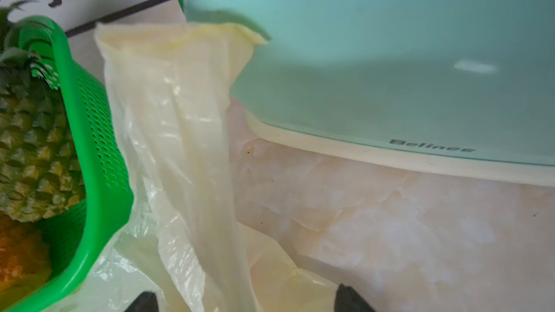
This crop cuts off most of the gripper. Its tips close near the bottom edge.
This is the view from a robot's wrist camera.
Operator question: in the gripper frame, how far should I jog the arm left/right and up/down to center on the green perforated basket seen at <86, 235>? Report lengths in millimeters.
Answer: left 120 mm / down 48 mm
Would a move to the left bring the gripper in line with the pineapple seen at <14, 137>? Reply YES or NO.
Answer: YES
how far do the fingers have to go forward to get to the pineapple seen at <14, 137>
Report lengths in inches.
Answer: 5.7 in
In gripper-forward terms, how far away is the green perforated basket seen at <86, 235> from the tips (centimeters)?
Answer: 8.5 cm
